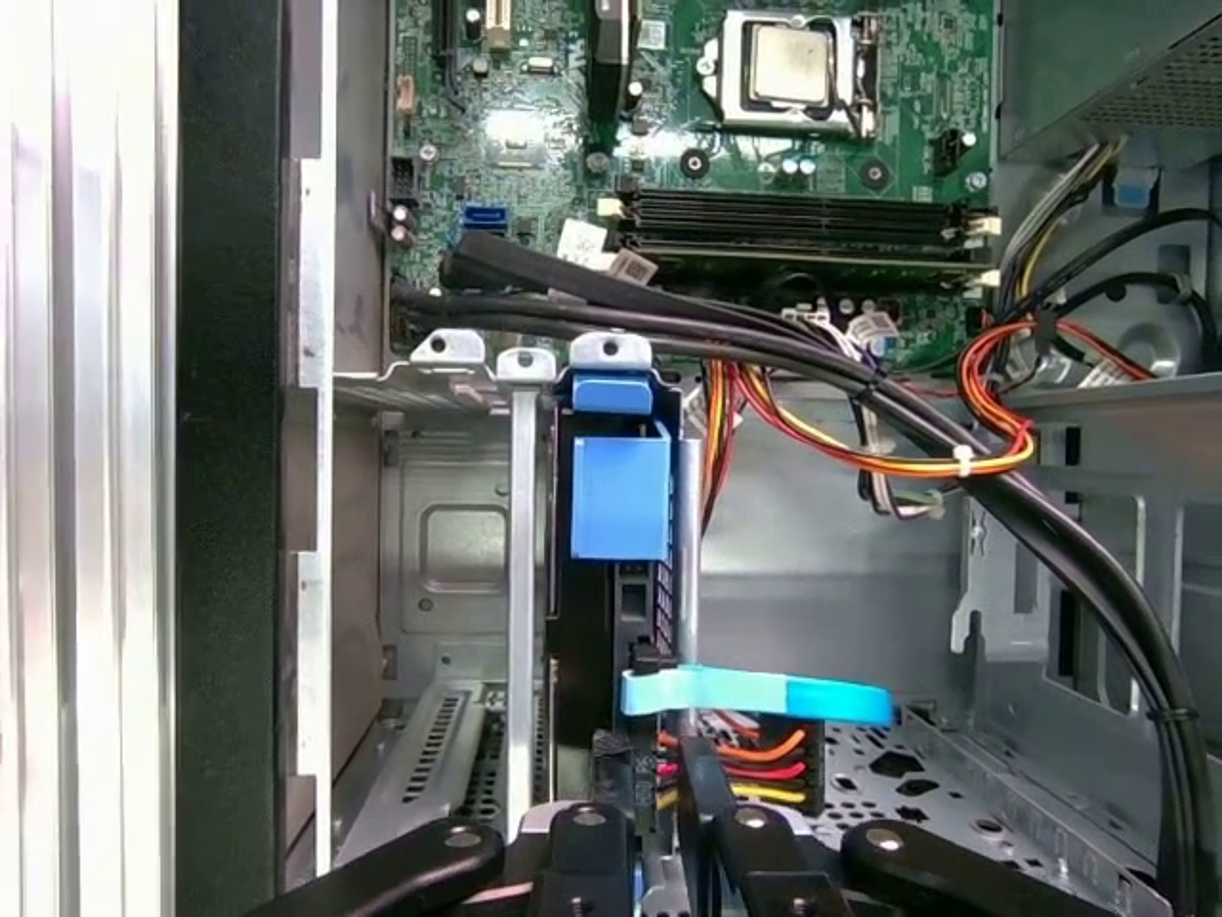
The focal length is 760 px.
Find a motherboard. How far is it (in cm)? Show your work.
Location: (787, 151)
Endpoints: (388, 182), (988, 182)
Span in pixels = 988 - 388 = 600 px
True span: about 24.4 cm
Distance from the camera = focal length * true span / span in pixels = 760 * 24.4 / 600 = 30.9 cm
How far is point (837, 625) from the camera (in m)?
0.328
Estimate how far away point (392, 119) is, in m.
0.292
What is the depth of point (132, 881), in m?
0.313
